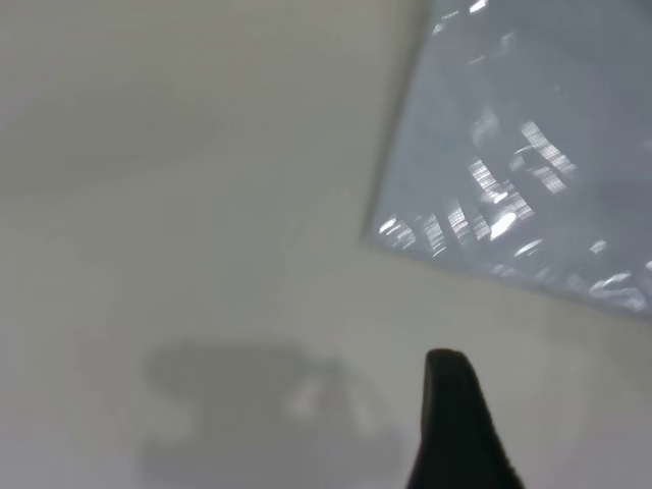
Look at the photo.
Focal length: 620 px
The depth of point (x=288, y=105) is forty-four centimetres.
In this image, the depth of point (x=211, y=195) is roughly forty-two centimetres.
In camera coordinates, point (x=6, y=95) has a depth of forty-two centimetres.
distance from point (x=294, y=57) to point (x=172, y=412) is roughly twenty-six centimetres
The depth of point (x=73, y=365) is thirty-nine centimetres.
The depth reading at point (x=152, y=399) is forty centimetres.
